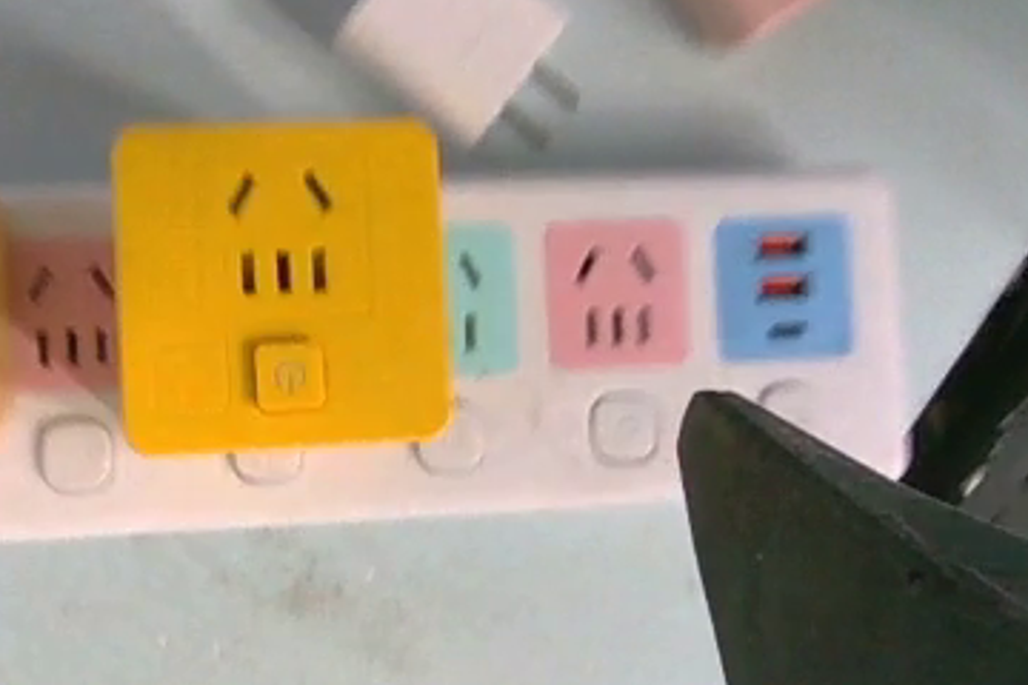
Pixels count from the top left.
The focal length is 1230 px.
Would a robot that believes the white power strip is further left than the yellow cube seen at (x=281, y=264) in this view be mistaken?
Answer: yes
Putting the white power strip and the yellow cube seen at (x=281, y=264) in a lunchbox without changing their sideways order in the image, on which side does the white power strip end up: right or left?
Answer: right
